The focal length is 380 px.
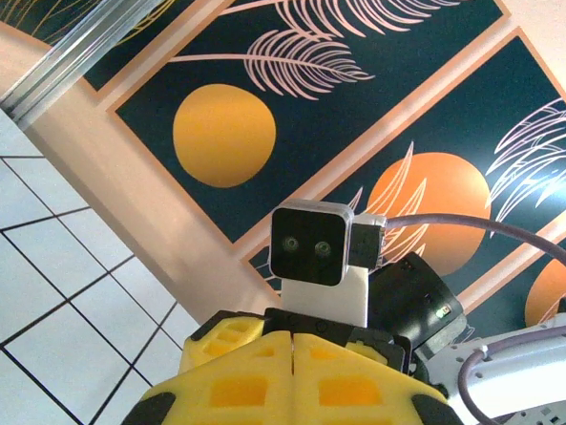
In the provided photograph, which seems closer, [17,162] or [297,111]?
[17,162]

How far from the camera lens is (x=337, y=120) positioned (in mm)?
657

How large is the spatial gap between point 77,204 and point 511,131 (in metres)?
0.728

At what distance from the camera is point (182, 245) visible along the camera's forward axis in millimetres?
686

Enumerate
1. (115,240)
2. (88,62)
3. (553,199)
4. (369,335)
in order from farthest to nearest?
1. (553,199)
2. (88,62)
3. (115,240)
4. (369,335)

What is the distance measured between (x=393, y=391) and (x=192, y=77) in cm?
65.8

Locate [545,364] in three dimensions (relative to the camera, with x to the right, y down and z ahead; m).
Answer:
(0.218, 0.126, 0.309)

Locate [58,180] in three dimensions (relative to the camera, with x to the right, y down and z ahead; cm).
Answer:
(-33.4, -4.7, 56.0)

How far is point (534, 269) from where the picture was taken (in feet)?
2.300

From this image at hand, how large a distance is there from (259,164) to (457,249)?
39.7cm

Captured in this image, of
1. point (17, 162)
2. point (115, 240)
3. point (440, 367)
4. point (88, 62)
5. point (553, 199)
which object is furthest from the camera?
point (553, 199)

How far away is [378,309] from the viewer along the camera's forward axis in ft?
0.877

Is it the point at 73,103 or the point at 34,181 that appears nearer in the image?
the point at 34,181

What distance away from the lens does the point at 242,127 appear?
657 millimetres

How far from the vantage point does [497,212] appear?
2.242 ft

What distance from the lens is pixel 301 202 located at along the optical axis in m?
0.208

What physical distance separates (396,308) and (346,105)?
18.33 inches

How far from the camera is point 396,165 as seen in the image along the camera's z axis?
26.35 inches

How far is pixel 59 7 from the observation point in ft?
1.756

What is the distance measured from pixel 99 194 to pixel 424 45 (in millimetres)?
620

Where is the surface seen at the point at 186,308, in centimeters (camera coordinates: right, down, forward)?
(-18.0, 18.0, 70.2)

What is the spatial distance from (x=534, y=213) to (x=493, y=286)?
0.154 meters
